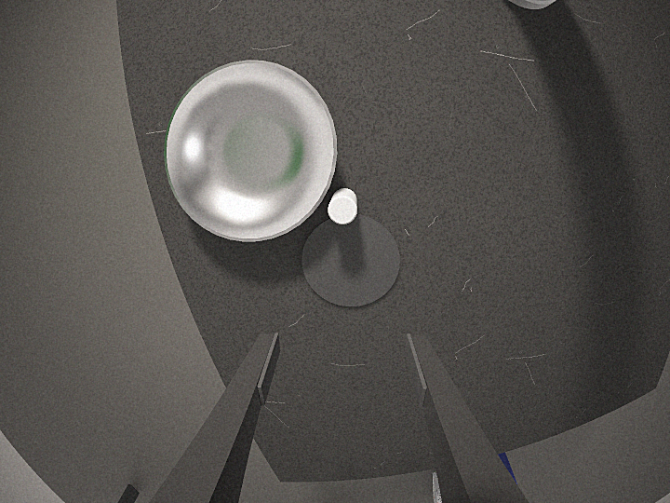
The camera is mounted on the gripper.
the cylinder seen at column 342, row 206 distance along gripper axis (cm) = 13.3
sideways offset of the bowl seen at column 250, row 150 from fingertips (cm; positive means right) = -9.0
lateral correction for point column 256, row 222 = left
